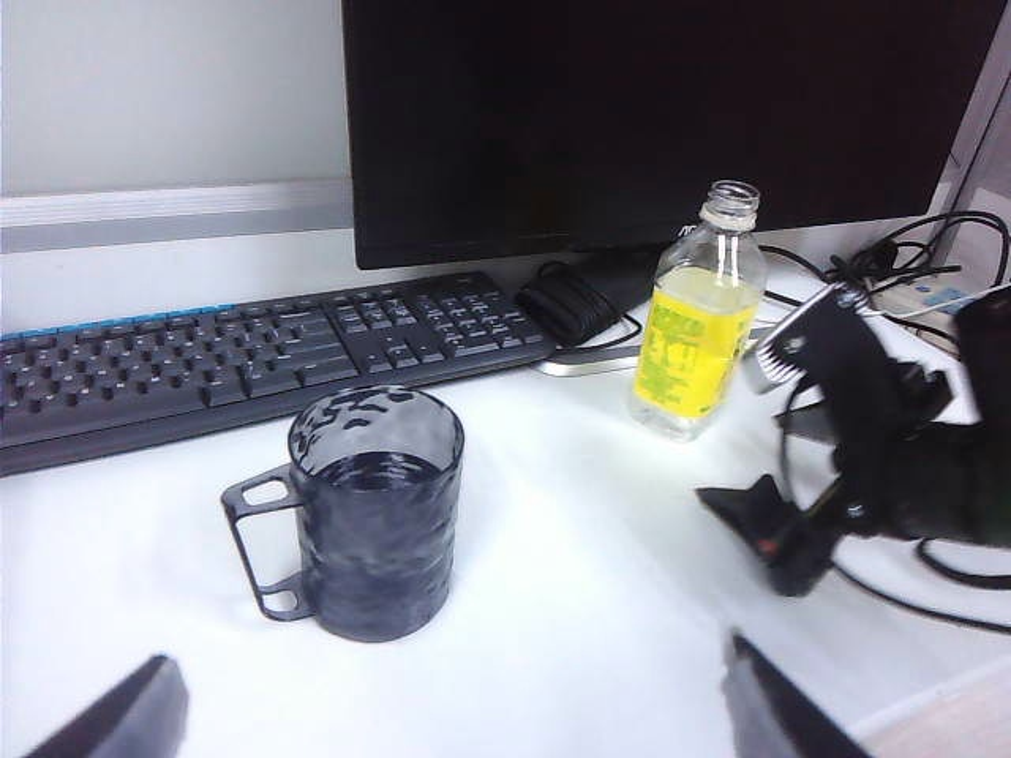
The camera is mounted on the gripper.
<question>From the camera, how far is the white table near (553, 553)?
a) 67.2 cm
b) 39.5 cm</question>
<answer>b</answer>
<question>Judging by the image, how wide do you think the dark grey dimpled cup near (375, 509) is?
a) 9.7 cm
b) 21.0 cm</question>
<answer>a</answer>
